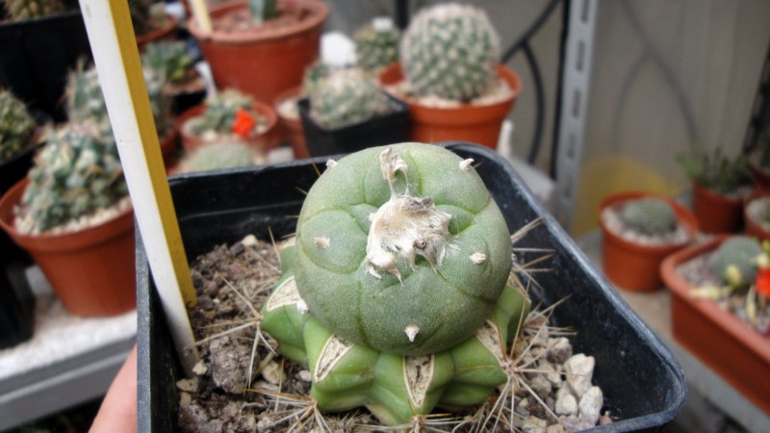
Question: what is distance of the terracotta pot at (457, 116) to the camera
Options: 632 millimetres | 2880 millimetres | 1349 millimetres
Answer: 632 millimetres

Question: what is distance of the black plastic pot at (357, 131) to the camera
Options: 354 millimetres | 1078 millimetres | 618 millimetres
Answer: 618 millimetres

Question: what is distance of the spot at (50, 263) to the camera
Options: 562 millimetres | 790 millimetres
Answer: 562 millimetres

